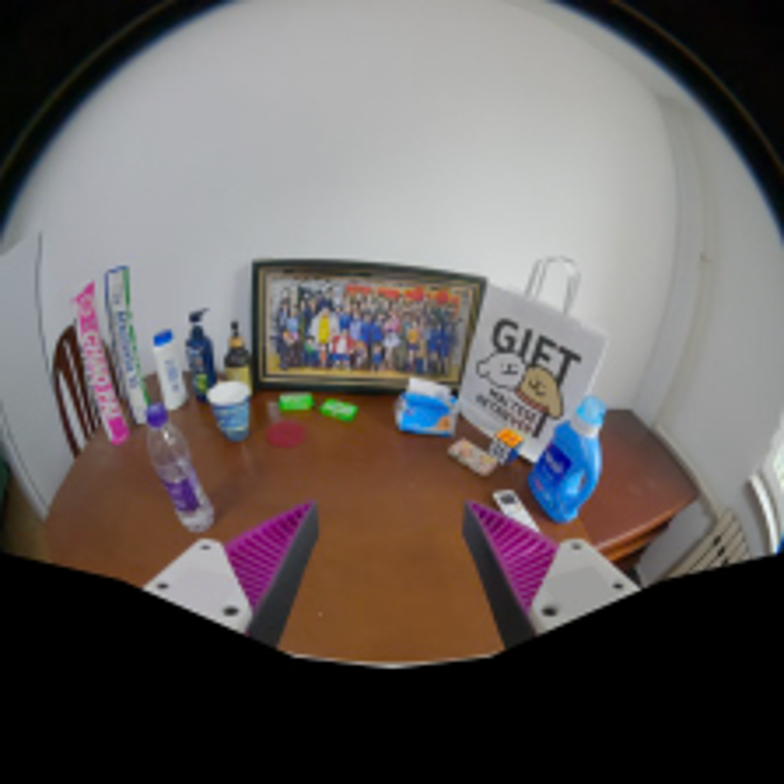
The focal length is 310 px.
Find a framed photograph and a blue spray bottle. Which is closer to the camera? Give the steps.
Framed photograph: pixel (316, 323), depth ≈ 74.7 cm
Blue spray bottle: pixel (568, 470), depth ≈ 47.8 cm
Compare the depths: 47.8 < 74.7
Closer: blue spray bottle
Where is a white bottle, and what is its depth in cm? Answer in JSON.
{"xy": [169, 372], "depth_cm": 60.0}
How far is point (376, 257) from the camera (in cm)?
74.8
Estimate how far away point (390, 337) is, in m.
0.791
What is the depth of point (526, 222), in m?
0.729
